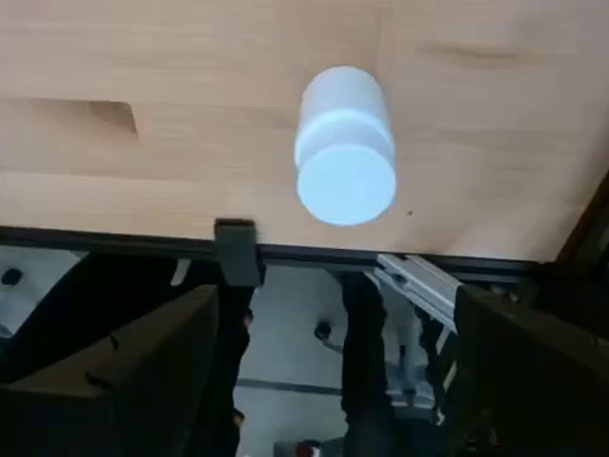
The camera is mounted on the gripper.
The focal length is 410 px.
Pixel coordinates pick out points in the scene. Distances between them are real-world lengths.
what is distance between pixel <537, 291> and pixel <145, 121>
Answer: Roughly 263 mm.
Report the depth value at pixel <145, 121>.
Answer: Pixel <145, 121> sits about 216 mm away.
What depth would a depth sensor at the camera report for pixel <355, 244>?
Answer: 267 mm or so.
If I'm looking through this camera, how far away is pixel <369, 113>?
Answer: It's 158 mm away.
